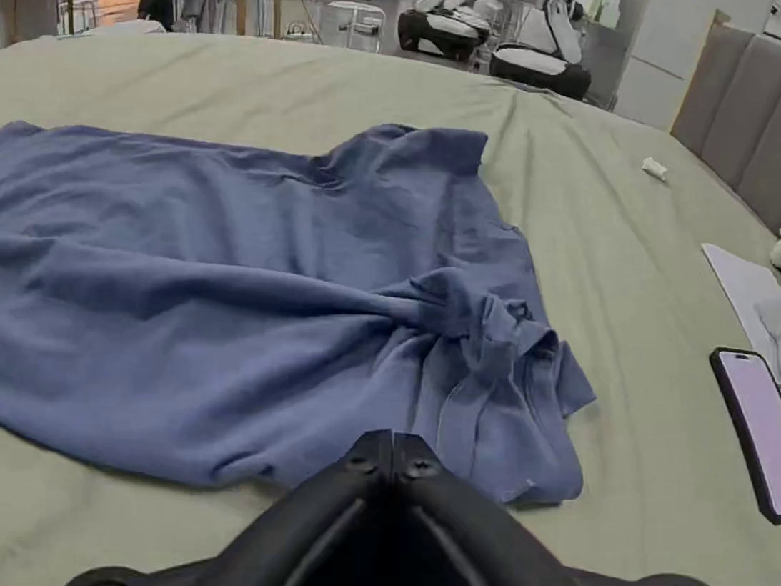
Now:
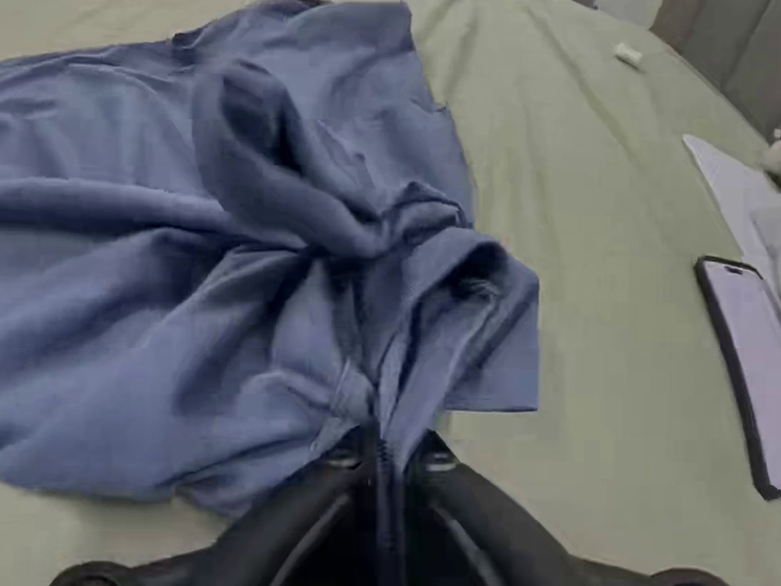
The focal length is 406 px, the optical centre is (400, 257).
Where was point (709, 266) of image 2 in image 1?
[722, 354]
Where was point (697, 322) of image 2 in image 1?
[712, 396]
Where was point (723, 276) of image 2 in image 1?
[733, 361]
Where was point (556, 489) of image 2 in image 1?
[624, 506]
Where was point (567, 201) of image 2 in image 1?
[616, 310]
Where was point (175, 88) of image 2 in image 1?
[319, 207]
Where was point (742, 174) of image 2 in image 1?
[752, 273]
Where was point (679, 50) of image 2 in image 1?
[698, 153]
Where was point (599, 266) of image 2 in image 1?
[641, 358]
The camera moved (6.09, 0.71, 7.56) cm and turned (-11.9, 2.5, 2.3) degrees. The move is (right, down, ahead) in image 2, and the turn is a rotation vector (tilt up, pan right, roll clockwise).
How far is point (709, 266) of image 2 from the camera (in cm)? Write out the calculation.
Match in image 1: (722, 354)
Lens distortion: too large to triangulate
Depth by eye ≈ 21.8 cm
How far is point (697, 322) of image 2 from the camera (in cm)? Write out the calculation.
Match in image 1: (712, 396)
Lens distortion: too large to triangulate
Depth by eye ≈ 19.2 cm
